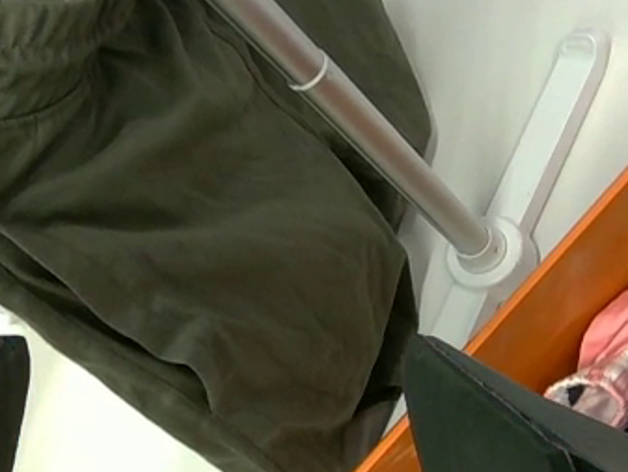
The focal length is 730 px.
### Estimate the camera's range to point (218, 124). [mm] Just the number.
394

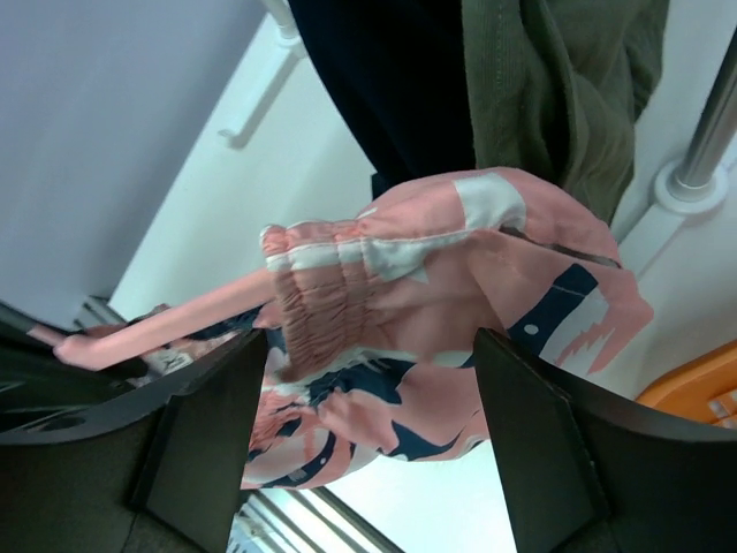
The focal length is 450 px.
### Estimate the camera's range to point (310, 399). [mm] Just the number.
172

